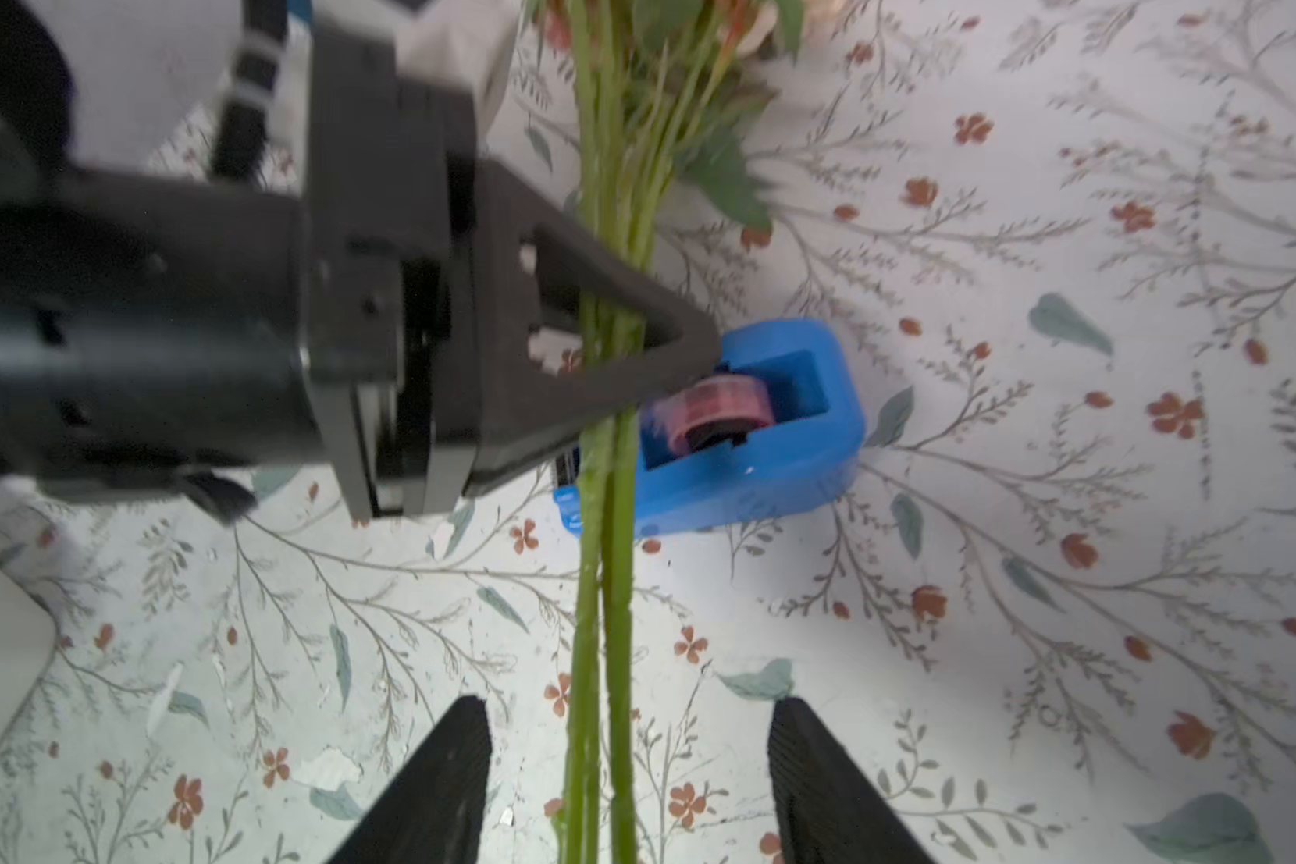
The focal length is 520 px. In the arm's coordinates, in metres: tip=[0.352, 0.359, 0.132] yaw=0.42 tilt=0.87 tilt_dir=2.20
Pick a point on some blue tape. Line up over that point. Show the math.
Blue tape: at (762, 427)
Where the gripper would land: (705, 693)
Gap right in the picture ≈ 0.028 m
Gap up in the picture ≈ 0.078 m
Picture right, in the arm's axes = (cos(yaw), sin(yaw)) = (cos(0.42), sin(0.42)) = (0.913, 0.408)
Picture up, in the arm's axes = (-sin(yaw), cos(yaw)) = (-0.408, 0.913)
Move = gap right × picture right + gap up × picture up = 0.028 × (0.913, 0.408) + 0.078 × (-0.408, 0.913) = (-0.006, 0.083) m
New position = tip + move = (0.352, 0.359) + (-0.006, 0.083) = (0.346, 0.442) m
Length of the move = √((-0.006)² + 0.083²) = 0.083 m
Lined up before moving (within 0.02 m)? 0.083 ≥ 0.02, so no
